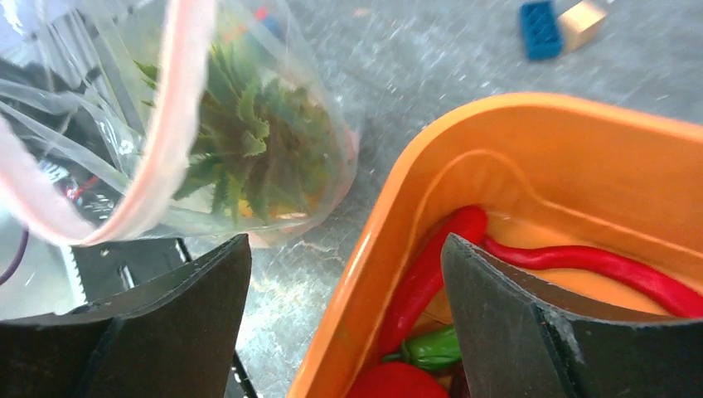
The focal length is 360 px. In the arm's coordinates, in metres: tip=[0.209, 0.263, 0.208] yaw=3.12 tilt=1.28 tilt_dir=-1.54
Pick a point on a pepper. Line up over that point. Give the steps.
Pepper: pixel (677, 298)
Where the gripper would land: (358, 258)
Gap right in the picture ~ 0.211 m
Gap up in the picture ~ -0.009 m
Picture right, in the arm's axes = (cos(yaw), sin(yaw)) = (cos(3.12), sin(3.12)) = (-1.000, 0.022)
Picture up, in the arm's axes = (-sin(yaw), cos(yaw)) = (-0.022, -1.000)
Move = gap right * picture right + gap up * picture up = 0.211 * (-1.000, 0.022) + (-0.009) * (-0.022, -1.000) = (-0.211, 0.014) m
Target = tip + move = (0.209, 0.263) + (-0.211, 0.014) = (-0.002, 0.277) m
Length of the move = sqrt((-0.211)**2 + 0.014**2) = 0.211 m
Already lined up (within 0.02 m)? 0.211 >= 0.02, so no
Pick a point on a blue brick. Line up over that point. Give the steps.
Blue brick: pixel (543, 41)
Where the gripper would land: (358, 258)
Gap right in the picture ~ 0.178 m
Gap up in the picture ~ 0.255 m
Picture right, in the arm's axes = (cos(yaw), sin(yaw)) = (cos(3.12), sin(3.12)) = (-1.000, 0.022)
Picture up, in the arm's axes = (-sin(yaw), cos(yaw)) = (-0.022, -1.000)
Move = gap right * picture right + gap up * picture up = 0.178 * (-1.000, 0.022) + 0.255 * (-0.022, -1.000) = (-0.184, -0.251) m
Target = tip + move = (0.209, 0.263) + (-0.184, -0.251) = (0.025, 0.012) m
Length of the move = sqrt((-0.184)**2 + (-0.251)**2) = 0.311 m
Already lined up (within 0.02 m)? 0.311 >= 0.02, so no
